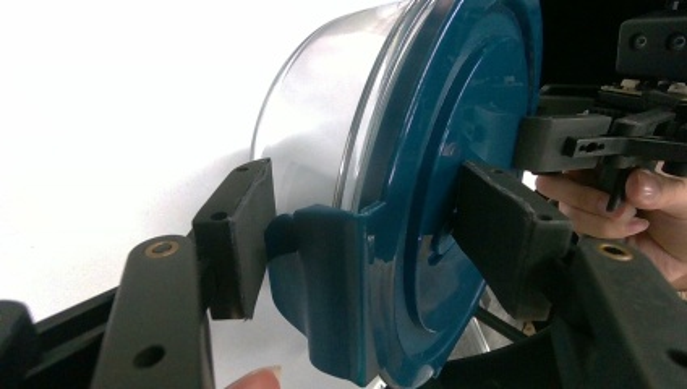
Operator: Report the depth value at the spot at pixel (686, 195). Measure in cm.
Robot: 18.2 cm
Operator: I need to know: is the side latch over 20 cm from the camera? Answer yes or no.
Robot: No
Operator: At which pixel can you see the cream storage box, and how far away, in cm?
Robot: Not in view
